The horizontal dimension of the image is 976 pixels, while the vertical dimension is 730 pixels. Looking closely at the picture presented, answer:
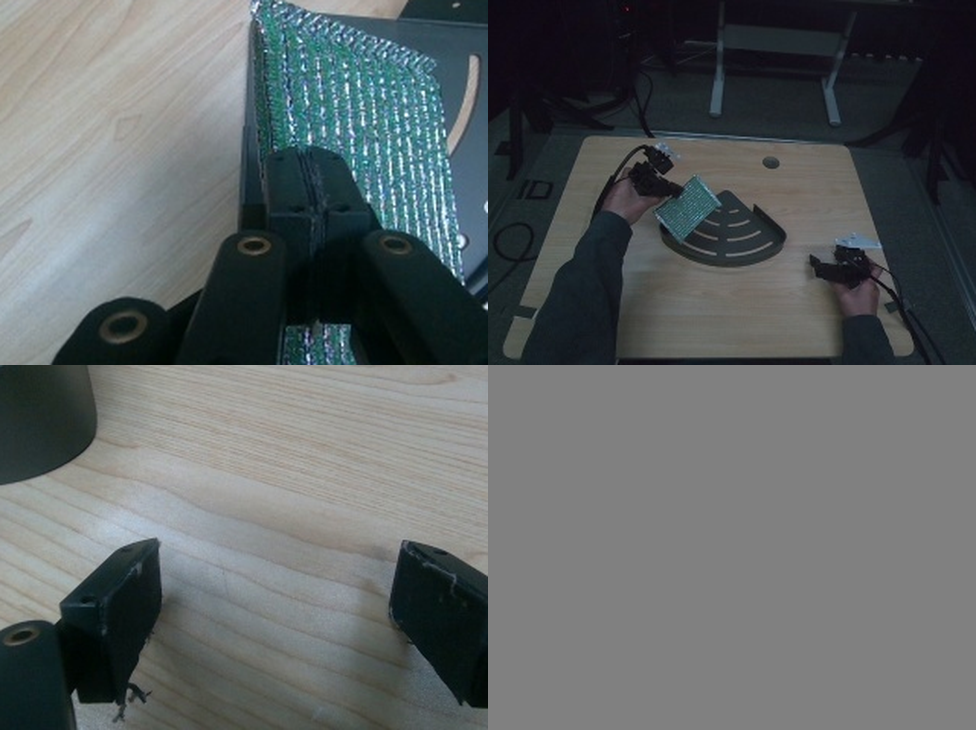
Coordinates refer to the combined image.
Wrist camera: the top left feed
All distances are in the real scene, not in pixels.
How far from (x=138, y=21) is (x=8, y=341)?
19.9 cm

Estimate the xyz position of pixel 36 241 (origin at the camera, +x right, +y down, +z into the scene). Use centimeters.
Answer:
(-11.3, 3.2, 22.5)

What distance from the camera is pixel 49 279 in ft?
0.723

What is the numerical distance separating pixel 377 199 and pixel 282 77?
56 millimetres

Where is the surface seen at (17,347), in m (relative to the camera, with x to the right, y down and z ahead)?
(-0.115, 0.084, 0.212)

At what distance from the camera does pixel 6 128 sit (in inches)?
9.49

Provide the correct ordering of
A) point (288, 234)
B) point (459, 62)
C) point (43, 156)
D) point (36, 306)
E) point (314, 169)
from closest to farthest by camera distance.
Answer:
point (288, 234)
point (314, 169)
point (36, 306)
point (43, 156)
point (459, 62)

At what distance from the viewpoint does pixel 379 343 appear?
0.232 ft

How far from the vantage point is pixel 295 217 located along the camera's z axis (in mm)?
80

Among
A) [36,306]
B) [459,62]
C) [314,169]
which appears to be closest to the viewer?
[314,169]

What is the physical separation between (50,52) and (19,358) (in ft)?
0.577

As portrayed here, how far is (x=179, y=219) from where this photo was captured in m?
0.230

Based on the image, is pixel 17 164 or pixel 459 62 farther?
pixel 459 62

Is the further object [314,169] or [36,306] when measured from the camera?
[36,306]

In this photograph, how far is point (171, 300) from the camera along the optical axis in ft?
0.717

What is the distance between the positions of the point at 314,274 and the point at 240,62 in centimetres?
19.8

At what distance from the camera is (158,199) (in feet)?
0.762

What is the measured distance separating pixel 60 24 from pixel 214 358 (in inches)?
10.52

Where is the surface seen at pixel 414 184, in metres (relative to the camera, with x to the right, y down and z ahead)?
(0.069, 0.001, 0.160)

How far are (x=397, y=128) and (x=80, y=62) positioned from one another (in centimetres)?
19.6

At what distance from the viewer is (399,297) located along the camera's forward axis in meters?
0.060

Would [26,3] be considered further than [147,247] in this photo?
Yes

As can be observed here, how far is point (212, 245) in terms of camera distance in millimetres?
226
